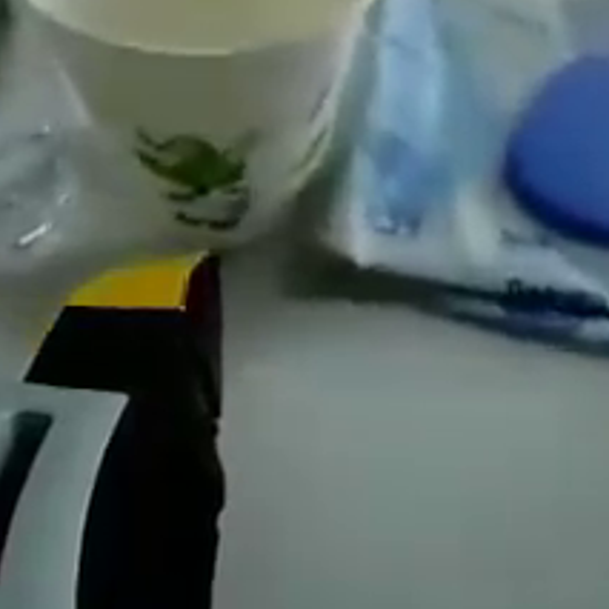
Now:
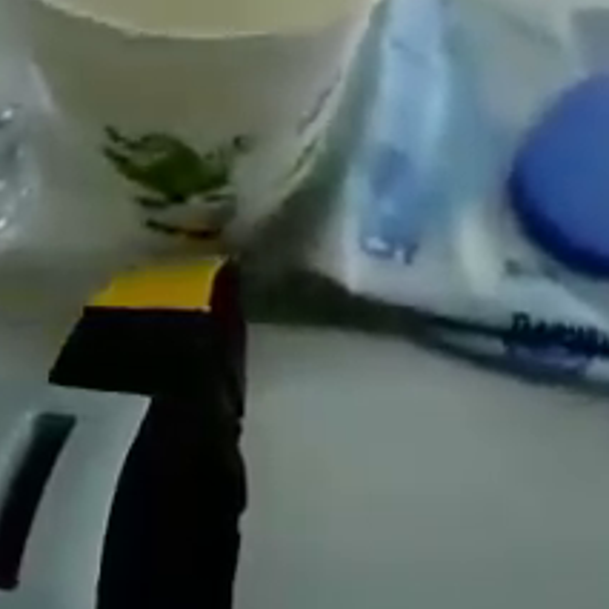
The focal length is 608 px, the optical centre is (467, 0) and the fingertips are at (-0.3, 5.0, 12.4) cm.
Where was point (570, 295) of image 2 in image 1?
[563, 262]
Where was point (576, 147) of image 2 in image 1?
[566, 125]
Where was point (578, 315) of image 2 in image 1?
[570, 280]
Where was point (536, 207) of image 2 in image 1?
[529, 182]
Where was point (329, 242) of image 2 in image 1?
[338, 222]
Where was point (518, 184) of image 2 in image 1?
[513, 162]
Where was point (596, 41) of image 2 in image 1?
[582, 25]
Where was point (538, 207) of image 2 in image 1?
[531, 182]
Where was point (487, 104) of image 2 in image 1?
[481, 91]
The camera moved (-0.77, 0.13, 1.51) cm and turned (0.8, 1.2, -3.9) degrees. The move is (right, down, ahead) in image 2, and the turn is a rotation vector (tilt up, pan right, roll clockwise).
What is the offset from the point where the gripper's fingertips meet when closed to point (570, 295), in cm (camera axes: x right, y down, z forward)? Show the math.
In image 1: (563, 262)
Lens distortion: too large to triangulate
Estimated depth ≈ 13.3 cm
Right of the camera ≈ 2.5 cm
Down from the camera ≈ 7.1 cm
Offset = (right, down, depth) − fingertips = (2.5, 7.1, 13.3) − (-0.3, 5.0, 12.4) = (2.8, 2.1, 0.9) cm
Between the fingers? no
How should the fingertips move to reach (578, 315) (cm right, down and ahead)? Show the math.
In image 1: (570, 280)
Lens distortion: too large to triangulate
Estimated depth ≈ 13.0 cm
Right of the camera ≈ 2.7 cm
Down from the camera ≈ 7.6 cm
Offset = (right, down, depth) − fingertips = (2.7, 7.6, 13.0) − (-0.3, 5.0, 12.4) = (3.0, 2.6, 0.6) cm
Between the fingers? no
